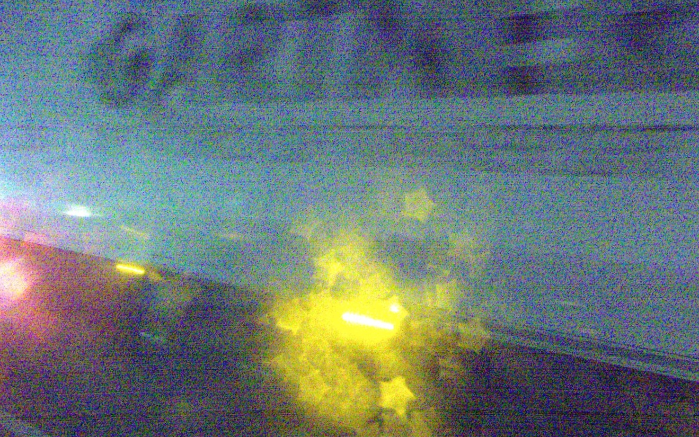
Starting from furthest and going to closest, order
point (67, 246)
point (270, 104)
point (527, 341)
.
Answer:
1. point (67, 246)
2. point (270, 104)
3. point (527, 341)

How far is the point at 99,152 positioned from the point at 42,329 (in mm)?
2519

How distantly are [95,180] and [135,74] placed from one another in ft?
3.70

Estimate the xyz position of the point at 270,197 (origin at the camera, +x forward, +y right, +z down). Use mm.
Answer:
(4229, -621, -156)

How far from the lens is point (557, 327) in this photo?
2860 mm

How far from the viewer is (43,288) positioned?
6048 mm

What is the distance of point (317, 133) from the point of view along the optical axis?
402 cm

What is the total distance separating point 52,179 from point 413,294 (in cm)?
458

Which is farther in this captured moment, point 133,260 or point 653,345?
point 133,260

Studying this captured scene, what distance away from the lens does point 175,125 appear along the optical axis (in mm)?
4961

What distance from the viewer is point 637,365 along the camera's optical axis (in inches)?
102

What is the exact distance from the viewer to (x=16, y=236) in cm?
631

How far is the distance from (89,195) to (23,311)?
1.92m

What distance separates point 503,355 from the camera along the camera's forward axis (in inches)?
191

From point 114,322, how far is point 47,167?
6.67 feet

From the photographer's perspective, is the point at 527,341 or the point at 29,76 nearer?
the point at 527,341

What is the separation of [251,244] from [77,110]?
9.75 ft

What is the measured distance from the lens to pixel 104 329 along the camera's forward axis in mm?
5337

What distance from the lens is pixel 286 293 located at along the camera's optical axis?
398 cm

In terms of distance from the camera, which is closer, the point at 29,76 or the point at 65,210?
the point at 65,210

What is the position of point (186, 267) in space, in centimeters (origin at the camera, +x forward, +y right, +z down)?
(464, -141, 42)

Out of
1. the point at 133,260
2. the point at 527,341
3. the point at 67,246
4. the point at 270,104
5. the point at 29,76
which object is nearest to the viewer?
the point at 527,341

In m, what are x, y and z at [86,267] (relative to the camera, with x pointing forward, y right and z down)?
(5.44, -2.63, 0.48)
